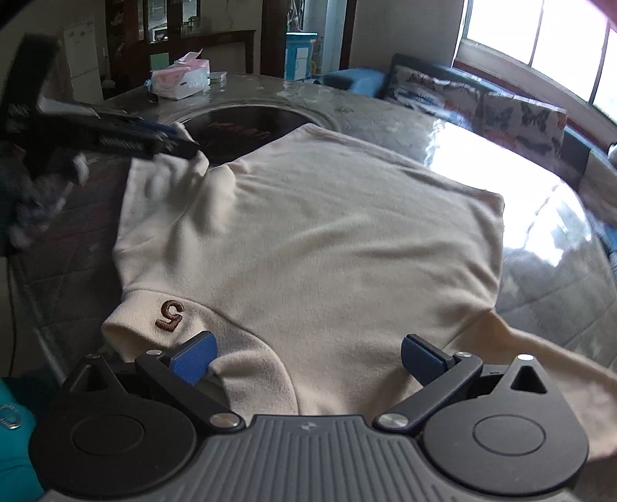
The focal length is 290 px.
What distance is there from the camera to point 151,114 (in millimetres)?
443

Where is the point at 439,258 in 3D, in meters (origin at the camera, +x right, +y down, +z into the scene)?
(0.106, -0.007, 0.216)

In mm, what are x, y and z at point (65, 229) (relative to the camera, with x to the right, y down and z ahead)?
(-258, -41, 222)

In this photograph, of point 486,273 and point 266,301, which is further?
point 486,273

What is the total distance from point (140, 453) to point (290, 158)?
0.314 m

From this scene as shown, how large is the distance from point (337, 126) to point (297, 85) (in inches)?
11.28

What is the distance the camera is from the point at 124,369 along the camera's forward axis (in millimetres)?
78

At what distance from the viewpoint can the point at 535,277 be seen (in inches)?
8.78

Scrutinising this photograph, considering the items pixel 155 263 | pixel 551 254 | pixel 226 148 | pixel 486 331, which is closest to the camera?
pixel 486 331

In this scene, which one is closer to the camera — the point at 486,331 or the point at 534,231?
the point at 486,331

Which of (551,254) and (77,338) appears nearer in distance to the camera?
(77,338)

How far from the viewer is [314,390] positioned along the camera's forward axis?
14.4 cm

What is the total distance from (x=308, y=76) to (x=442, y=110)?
98.80 inches

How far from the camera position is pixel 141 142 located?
0.596 ft

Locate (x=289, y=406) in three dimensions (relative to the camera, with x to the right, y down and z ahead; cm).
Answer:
(-0.9, 7.0, 13.5)

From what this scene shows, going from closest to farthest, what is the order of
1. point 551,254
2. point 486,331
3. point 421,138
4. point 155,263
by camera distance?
point 486,331 → point 155,263 → point 551,254 → point 421,138

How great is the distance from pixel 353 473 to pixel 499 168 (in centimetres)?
51.3

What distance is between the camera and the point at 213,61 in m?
2.141

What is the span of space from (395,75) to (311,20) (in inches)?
111.24

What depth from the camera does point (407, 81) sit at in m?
1.502

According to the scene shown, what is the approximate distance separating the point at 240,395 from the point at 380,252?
14.4 cm

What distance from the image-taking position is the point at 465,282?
0.646ft

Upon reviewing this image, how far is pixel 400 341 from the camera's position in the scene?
16.3 centimetres
